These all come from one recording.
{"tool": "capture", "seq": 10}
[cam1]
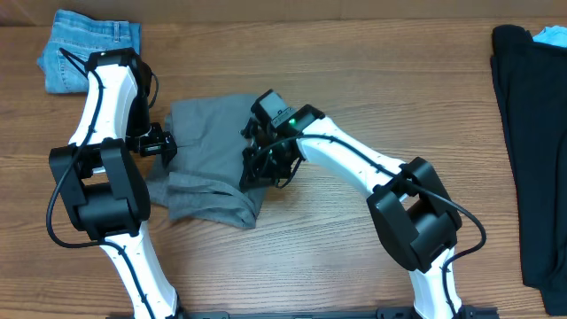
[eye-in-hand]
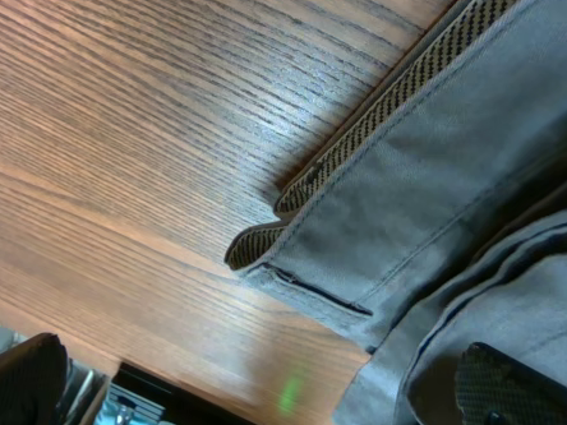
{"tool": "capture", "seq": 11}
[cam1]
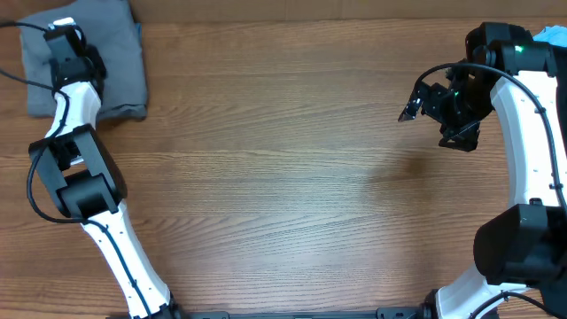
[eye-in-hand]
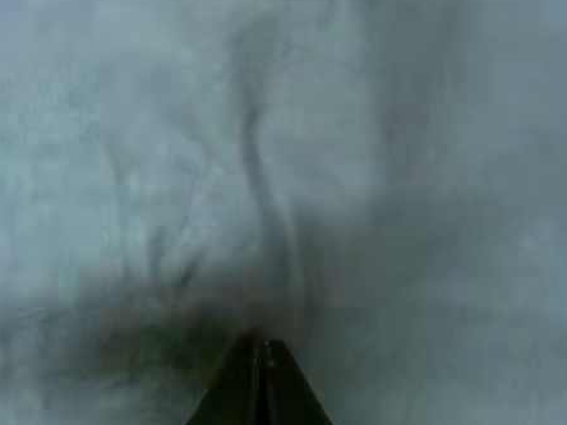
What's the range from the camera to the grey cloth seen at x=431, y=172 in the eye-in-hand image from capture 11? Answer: 103 mm.
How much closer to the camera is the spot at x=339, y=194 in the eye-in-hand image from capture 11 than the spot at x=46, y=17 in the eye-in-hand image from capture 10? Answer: 36 mm.
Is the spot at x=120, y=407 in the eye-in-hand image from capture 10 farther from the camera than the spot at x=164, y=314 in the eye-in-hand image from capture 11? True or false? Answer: True.
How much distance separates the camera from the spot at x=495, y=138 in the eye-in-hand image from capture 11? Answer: 105 mm.
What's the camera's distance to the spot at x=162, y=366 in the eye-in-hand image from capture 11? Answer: 95 mm.
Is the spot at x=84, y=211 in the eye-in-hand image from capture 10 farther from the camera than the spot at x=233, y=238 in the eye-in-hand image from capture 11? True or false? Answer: True.
